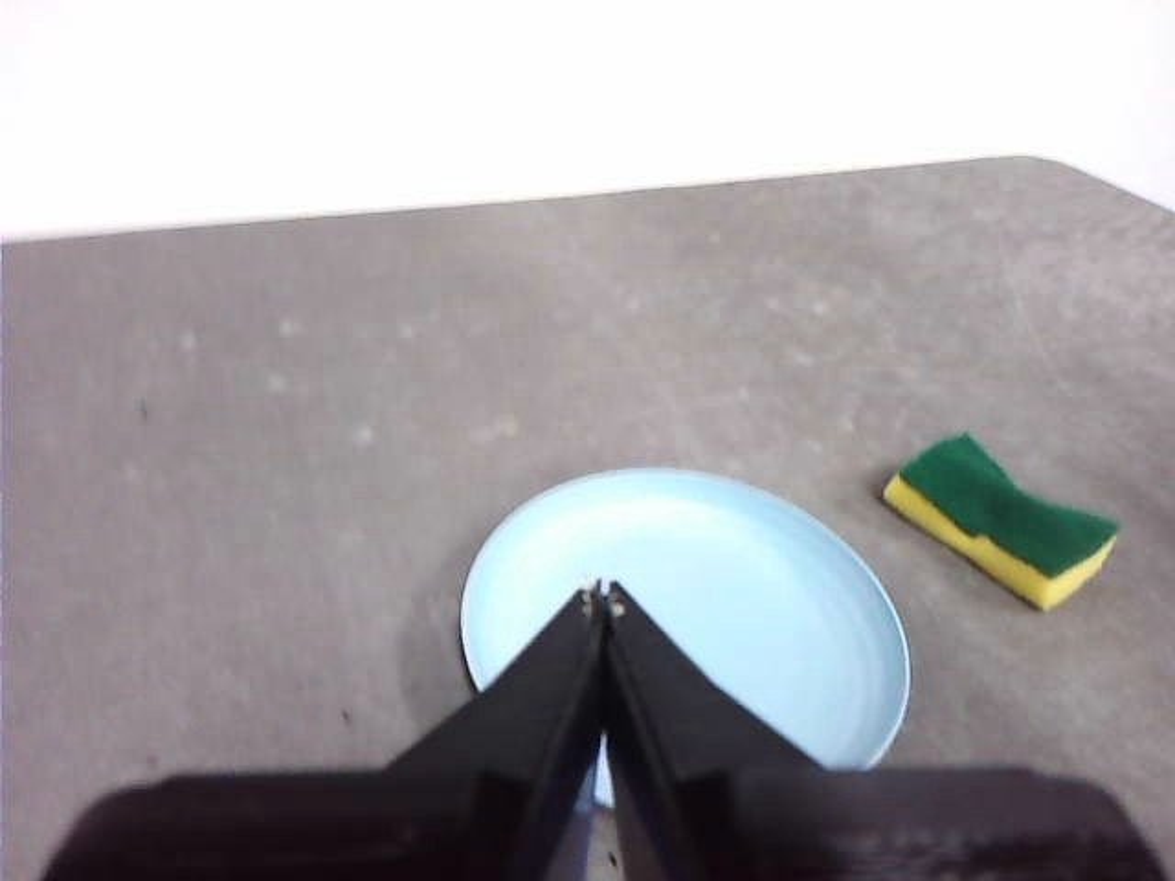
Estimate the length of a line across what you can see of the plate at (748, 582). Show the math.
Real span: about 20.2 cm
Edges: (477, 555), (907, 652)
Span in pixels = sqrt((907 - 477)^2 + (652 - 555)^2) = 441 px
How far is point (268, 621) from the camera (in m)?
0.386
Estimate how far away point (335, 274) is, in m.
0.662
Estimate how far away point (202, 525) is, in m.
0.429
